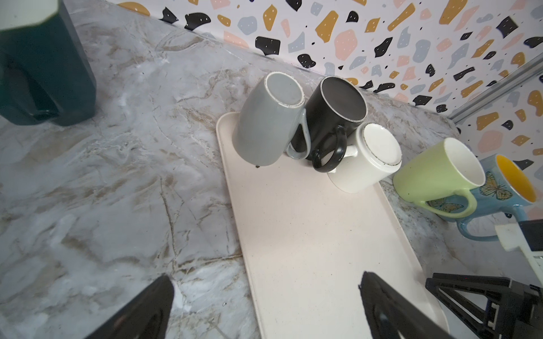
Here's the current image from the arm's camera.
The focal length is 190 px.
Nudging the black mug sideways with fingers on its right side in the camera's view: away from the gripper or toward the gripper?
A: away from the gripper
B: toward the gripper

B

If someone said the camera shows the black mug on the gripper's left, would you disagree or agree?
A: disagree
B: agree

A

